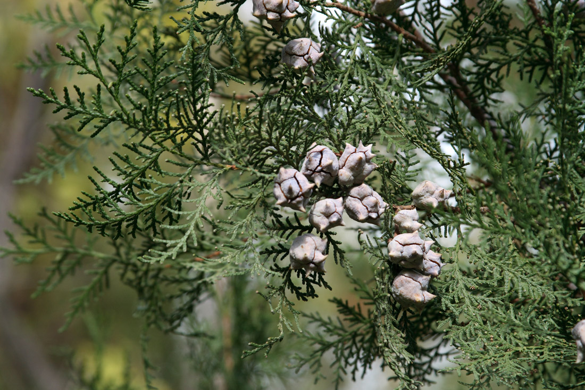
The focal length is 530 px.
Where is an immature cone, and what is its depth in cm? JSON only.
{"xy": [411, 289], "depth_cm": 21.6}
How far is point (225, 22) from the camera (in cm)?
24.6
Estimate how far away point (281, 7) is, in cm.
23.2
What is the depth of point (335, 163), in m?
0.216
